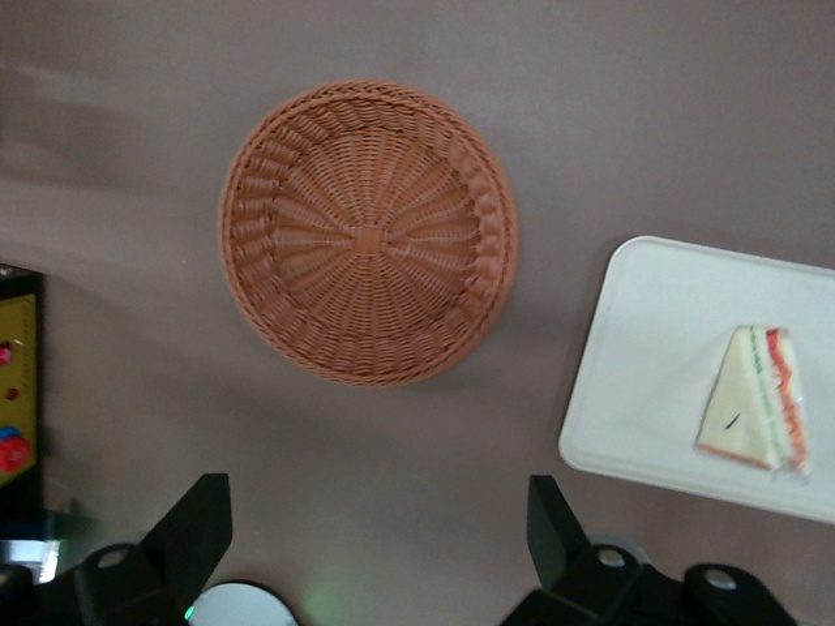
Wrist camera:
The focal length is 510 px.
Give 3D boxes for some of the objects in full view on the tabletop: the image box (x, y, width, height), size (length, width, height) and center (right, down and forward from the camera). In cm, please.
1. brown wicker basket: [220, 81, 298, 306], [28.2, 28.1, 6.0], [-4.7, -7.2, 51.2] cm

